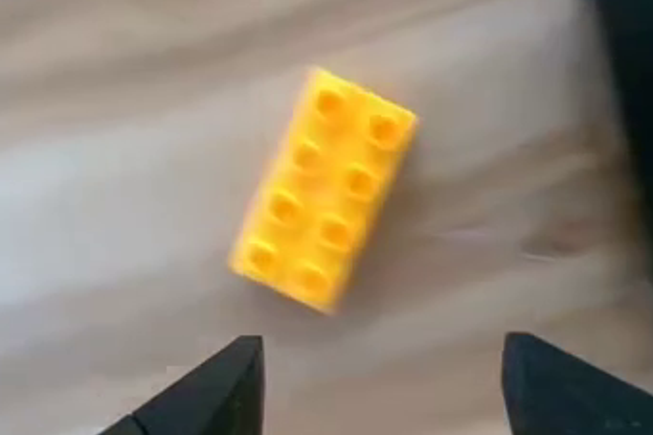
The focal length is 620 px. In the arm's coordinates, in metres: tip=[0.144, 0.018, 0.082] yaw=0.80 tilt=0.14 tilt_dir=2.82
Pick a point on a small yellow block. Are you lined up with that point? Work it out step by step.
Small yellow block: pixel (334, 165)
Where the gripper would land: (382, 241)
Offset right in the image ≈ -0.014 m
Offset up in the image ≈ 0.026 m
Image right, in the arm's axes = (cos(yaw), sin(yaw)) = (cos(0.80), sin(0.80)) = (0.697, 0.717)
Image up, in the arm's axes = (-sin(yaw), cos(yaw)) = (-0.717, 0.697)
Move = offset right × image right + offset up × image up = -0.014 × (0.697, 0.717) + 0.026 × (-0.717, 0.697) = (-0.028, 0.008) m
New position = tip + move = (0.144, 0.018) + (-0.028, 0.008) = (0.116, 0.026) m
Length of the move = √((-0.028)² + 0.008²) = 0.029 m
Lined up (within 0.02 m)? 0.029 ≥ 0.02, so no
